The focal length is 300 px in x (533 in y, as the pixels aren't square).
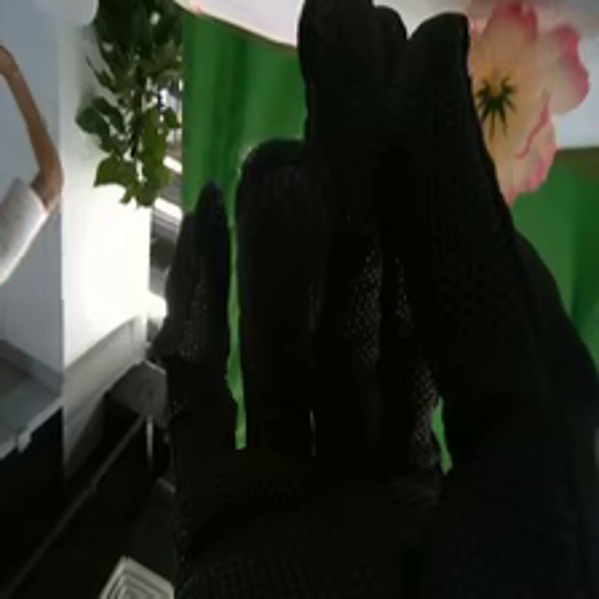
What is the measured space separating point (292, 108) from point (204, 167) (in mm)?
387

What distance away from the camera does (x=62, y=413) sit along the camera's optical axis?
259.5 cm

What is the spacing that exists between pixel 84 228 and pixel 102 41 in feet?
2.801

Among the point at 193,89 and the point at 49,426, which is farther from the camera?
the point at 49,426

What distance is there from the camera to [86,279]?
259.8cm

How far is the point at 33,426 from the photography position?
93.30 inches

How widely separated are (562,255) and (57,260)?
3.121m

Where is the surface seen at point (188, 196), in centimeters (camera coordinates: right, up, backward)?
(-47.3, 23.5, -125.1)

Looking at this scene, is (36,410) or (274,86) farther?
(36,410)

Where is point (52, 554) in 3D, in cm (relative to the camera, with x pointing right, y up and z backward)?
(-177.1, -102.7, -212.2)

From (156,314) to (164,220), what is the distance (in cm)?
63.6

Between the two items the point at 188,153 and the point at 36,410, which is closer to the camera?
the point at 188,153

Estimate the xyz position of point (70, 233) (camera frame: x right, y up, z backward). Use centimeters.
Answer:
(-184.3, 28.3, -238.3)

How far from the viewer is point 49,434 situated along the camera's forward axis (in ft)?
8.297

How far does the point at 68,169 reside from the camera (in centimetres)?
226.8

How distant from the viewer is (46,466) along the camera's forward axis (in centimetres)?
254.9

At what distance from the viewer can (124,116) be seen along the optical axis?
94.80 inches

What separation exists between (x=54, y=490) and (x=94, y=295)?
1.035 m

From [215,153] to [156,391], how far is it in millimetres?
2455

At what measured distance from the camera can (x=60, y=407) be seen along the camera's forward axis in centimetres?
257.6

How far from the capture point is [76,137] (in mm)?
2285
